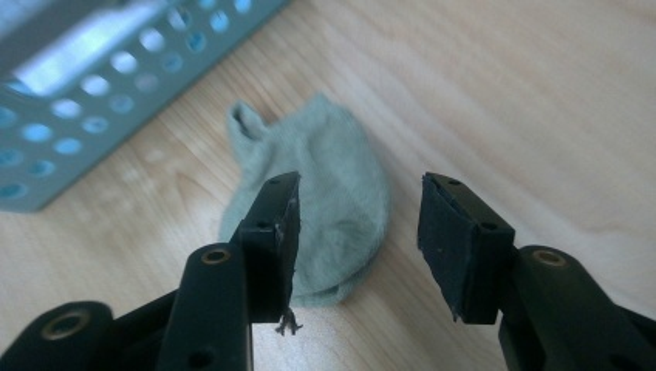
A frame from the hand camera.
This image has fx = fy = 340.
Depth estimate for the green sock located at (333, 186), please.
138 millimetres
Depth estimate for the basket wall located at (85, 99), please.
138 millimetres
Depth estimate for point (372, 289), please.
142 millimetres
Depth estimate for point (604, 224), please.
140 millimetres
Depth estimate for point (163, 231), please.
157 millimetres
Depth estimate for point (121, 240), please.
158 millimetres
